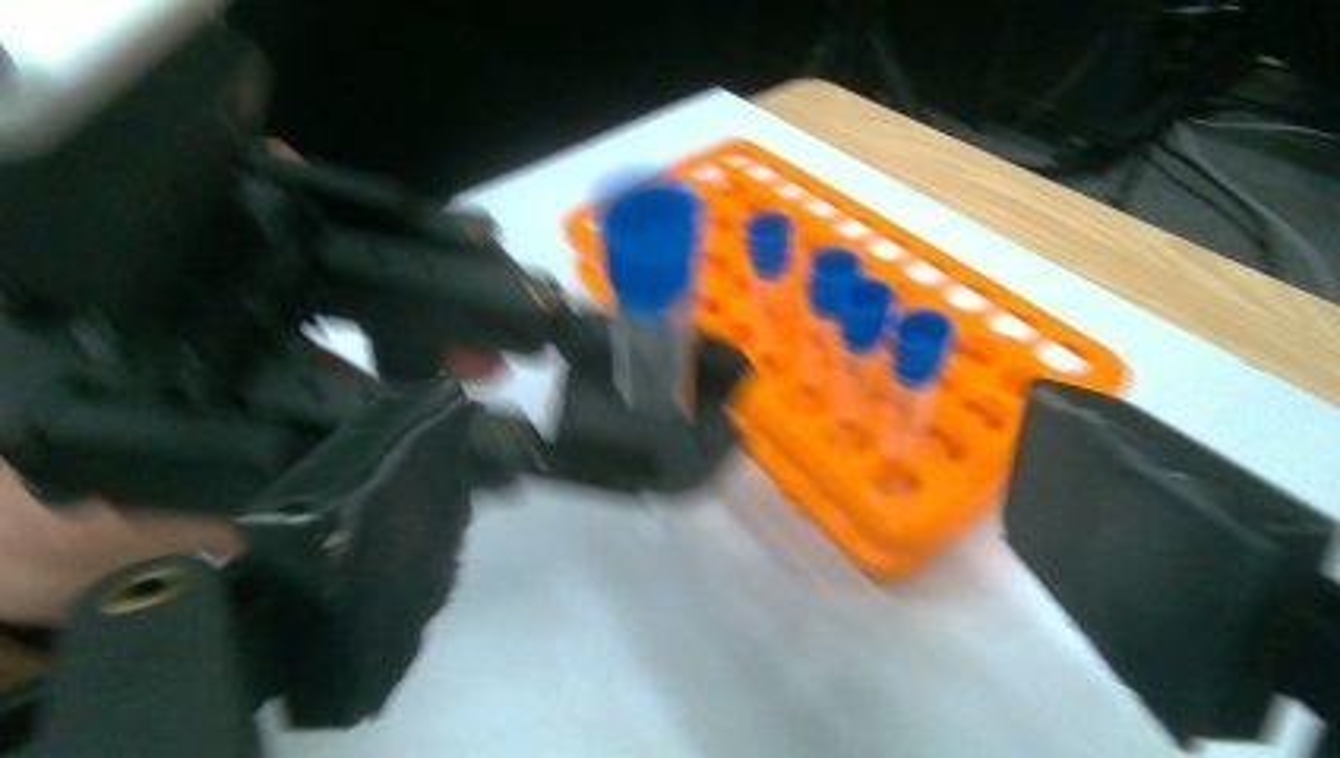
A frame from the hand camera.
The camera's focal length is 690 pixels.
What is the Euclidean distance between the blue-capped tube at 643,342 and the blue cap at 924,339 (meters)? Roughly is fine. roughly 0.09 m
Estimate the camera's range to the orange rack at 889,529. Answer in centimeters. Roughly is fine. That's 22 cm.
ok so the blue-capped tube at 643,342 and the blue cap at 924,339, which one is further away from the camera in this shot Looks like the blue cap.
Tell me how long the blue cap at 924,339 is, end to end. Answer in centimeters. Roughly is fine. Probably 2 cm.
